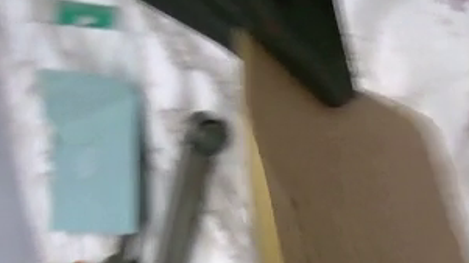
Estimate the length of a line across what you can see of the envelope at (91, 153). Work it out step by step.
Actual span ≈ 14.0 cm
Opposite edges: (88, 73), (95, 232)
Span in the image = sqrt((95 - 88)^2 + (232 - 73)^2) = 159 px
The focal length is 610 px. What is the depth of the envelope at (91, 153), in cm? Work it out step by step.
Distance from the camera = focal length * actual span / span in the image = 610 * 14.0 / 159 = 53.7 cm
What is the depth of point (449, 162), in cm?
28.1
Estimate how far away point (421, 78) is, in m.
0.289
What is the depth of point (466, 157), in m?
0.275
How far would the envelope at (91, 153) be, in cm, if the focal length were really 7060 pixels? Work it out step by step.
Distance from the camera = focal length * actual span / span in the image = 7060 * 14.0 / 159 = 621.6 cm
